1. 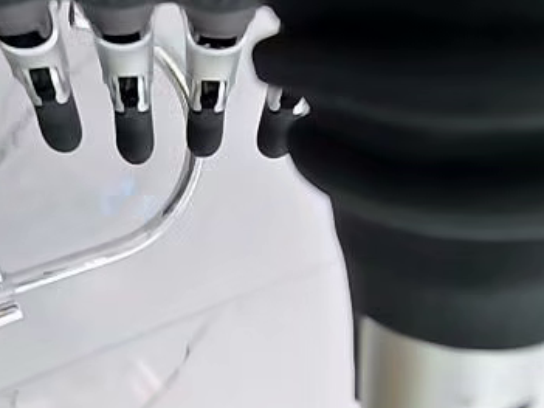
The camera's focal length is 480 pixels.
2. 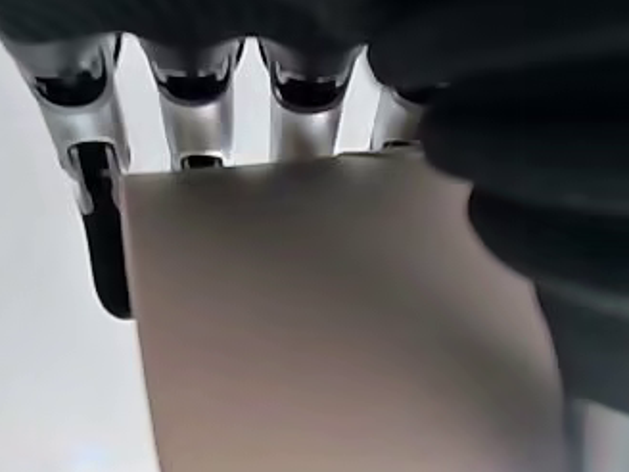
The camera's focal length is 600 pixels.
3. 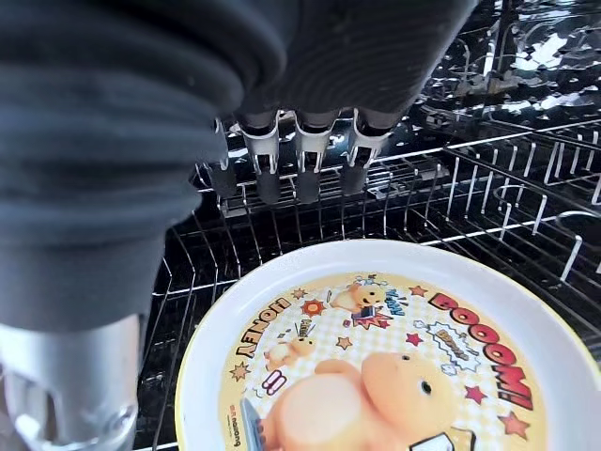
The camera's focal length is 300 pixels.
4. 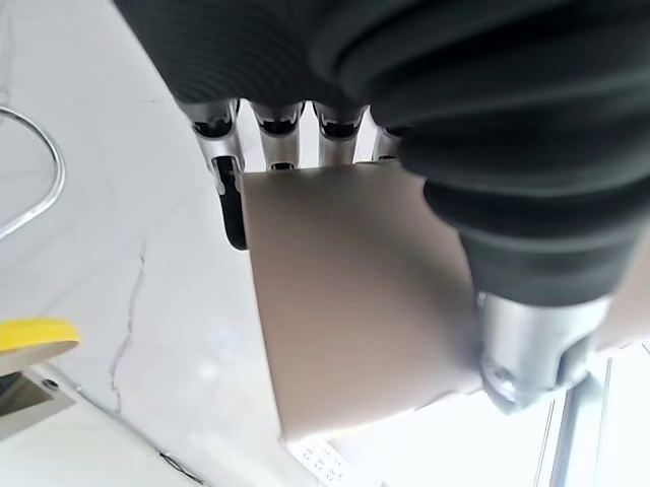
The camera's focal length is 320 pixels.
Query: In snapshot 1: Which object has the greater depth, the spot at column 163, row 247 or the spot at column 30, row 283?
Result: The spot at column 163, row 247 is deeper.
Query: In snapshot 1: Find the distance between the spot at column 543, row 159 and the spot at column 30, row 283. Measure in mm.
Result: Roughly 473 mm in a straight line.
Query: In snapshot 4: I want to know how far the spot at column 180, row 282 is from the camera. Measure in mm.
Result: Its depth is about 761 mm.
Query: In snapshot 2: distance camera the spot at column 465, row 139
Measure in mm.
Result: Approximately 65 mm.
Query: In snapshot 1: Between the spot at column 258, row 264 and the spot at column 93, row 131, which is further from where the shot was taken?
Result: The spot at column 258, row 264, it's more distant.
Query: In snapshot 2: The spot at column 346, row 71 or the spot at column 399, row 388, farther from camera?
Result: The spot at column 346, row 71 is the more distant one.
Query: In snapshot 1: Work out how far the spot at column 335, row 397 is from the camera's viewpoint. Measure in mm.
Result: 759 mm.
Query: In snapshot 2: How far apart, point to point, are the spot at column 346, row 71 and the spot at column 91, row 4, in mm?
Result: It comes to 52 mm.
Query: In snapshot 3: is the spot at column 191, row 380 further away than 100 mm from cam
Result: Yep.
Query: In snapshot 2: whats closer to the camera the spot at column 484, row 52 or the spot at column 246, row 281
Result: The spot at column 484, row 52 is nearer the lens.
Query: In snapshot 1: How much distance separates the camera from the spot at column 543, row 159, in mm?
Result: Maybe 57 mm.
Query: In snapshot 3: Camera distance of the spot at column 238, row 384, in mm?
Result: Estimated at 186 mm.
